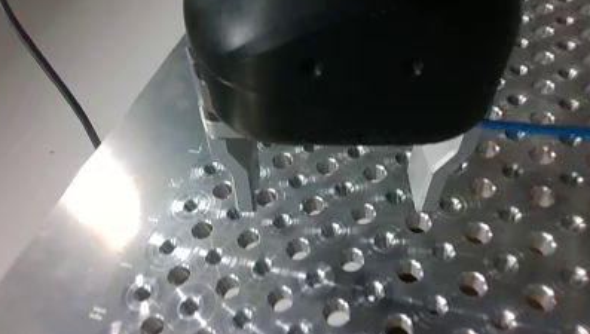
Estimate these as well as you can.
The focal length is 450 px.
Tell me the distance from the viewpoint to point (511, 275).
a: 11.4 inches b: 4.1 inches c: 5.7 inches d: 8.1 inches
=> c: 5.7 inches
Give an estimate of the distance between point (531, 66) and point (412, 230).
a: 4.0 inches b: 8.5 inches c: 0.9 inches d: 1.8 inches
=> a: 4.0 inches
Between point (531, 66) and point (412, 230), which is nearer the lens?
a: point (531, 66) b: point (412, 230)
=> b: point (412, 230)
